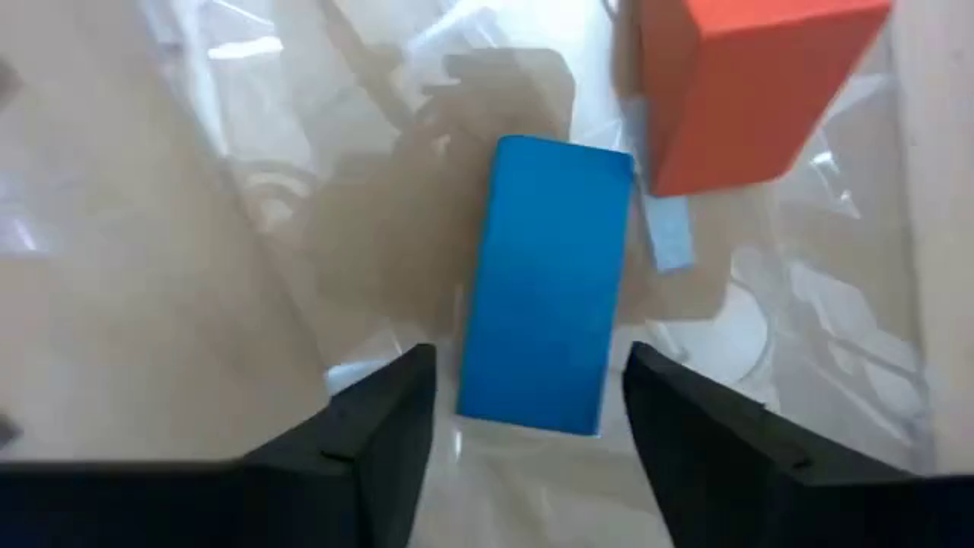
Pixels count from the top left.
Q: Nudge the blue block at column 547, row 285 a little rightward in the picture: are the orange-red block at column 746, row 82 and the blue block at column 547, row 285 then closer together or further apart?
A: closer together
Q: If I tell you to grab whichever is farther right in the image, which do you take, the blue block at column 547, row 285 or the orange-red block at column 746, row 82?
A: the orange-red block
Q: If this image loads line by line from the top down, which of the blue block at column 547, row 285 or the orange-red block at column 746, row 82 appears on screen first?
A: the orange-red block
